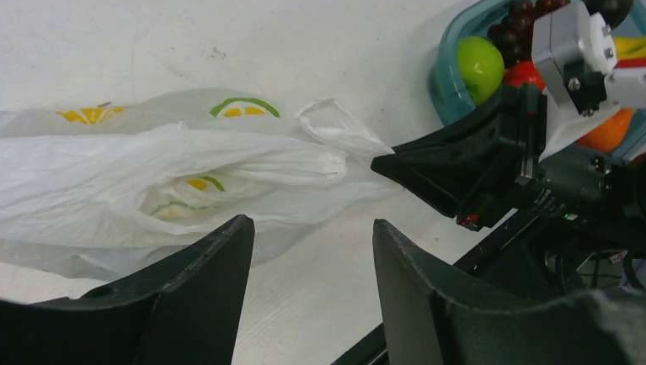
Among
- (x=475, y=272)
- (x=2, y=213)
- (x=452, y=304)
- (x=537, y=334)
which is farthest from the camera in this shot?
(x=475, y=272)

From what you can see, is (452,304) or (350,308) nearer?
(452,304)

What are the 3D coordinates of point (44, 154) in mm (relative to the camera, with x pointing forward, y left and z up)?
(212, 164, 17)

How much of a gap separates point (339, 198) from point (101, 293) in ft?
0.754

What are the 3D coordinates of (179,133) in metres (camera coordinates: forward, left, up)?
(0.229, 0.090, 0.031)

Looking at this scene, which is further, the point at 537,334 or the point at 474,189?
the point at 474,189

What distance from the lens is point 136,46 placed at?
1.225 feet

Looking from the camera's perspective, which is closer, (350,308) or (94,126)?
(94,126)

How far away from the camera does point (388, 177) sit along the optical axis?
12.31 inches

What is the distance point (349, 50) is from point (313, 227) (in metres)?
0.222

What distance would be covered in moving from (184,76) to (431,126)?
0.991ft

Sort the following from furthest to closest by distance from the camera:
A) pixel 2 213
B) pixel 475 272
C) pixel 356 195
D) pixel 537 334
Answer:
1. pixel 475 272
2. pixel 356 195
3. pixel 2 213
4. pixel 537 334

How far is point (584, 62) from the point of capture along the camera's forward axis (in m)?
0.175

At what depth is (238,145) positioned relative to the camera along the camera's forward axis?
239mm

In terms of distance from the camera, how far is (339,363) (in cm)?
38.6

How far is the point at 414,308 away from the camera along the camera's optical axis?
0.080 m

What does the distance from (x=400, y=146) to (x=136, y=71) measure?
277 mm

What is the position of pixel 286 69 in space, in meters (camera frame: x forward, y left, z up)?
(0.420, 0.042, 0.131)

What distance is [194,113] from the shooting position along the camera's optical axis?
37.4cm

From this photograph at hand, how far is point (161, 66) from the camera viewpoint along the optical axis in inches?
14.87

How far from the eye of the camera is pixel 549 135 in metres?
0.212

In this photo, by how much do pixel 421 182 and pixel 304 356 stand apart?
0.221m

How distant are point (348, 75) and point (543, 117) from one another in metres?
0.259
